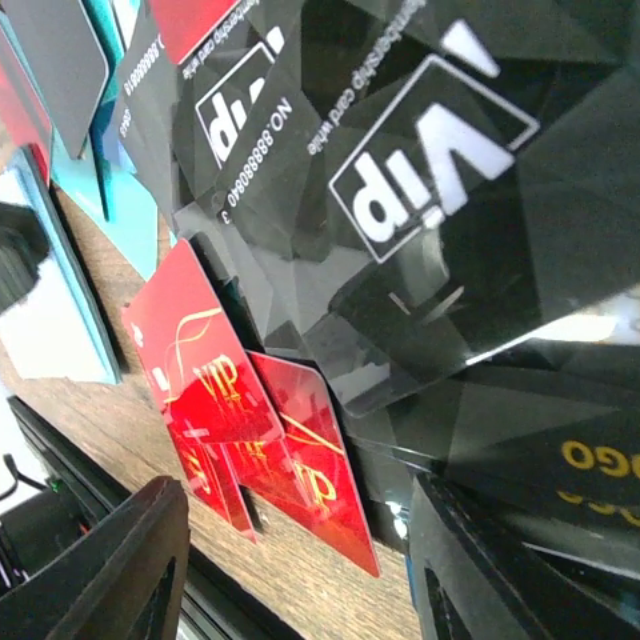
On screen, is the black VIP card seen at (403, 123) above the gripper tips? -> Yes.
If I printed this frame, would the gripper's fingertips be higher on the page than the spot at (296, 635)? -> Yes.
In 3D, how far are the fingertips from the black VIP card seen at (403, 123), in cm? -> Close to 6.7 centimeters.
